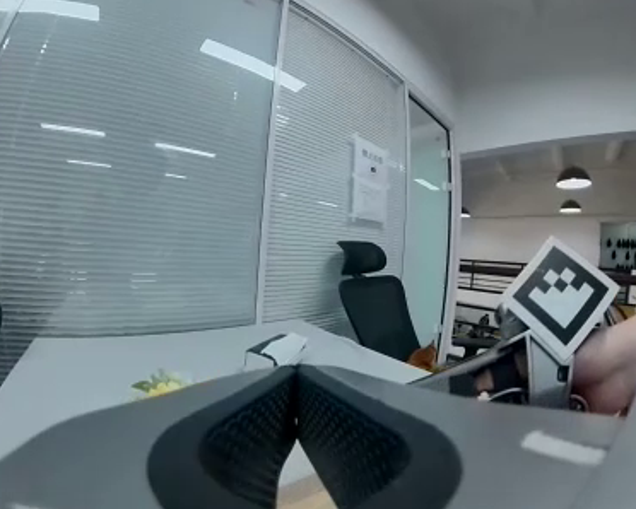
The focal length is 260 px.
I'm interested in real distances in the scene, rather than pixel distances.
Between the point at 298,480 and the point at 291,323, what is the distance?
802 mm

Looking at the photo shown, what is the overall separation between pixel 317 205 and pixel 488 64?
2.876 meters

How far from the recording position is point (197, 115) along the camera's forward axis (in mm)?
818

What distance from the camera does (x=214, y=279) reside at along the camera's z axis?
91.7 centimetres

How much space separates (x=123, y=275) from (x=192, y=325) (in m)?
0.301

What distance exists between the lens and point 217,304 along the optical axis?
3.048 ft

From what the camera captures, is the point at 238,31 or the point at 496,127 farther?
the point at 496,127

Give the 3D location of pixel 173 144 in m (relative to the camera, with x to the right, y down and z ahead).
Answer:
(-0.504, -0.387, 0.776)

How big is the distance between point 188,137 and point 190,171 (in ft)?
0.423

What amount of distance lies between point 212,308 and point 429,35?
3.284 m

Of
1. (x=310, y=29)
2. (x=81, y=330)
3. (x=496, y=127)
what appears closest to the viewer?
(x=81, y=330)

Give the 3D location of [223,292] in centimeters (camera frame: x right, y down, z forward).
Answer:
(-36.2, 15.0, 94.2)

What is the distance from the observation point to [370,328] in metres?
1.095

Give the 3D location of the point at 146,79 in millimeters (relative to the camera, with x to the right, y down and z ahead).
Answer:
(-595, -615, 675)

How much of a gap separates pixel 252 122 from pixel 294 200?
38.9 cm

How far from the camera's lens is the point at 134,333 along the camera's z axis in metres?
0.728

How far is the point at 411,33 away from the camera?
6.152 feet

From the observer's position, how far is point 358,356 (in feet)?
2.600

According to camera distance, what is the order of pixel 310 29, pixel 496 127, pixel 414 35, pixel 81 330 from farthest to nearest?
pixel 496 127 > pixel 414 35 > pixel 310 29 > pixel 81 330

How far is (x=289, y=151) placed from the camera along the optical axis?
3.613 feet

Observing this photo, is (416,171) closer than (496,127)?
Yes

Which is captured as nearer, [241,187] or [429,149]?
[241,187]

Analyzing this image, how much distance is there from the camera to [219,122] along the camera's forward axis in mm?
877
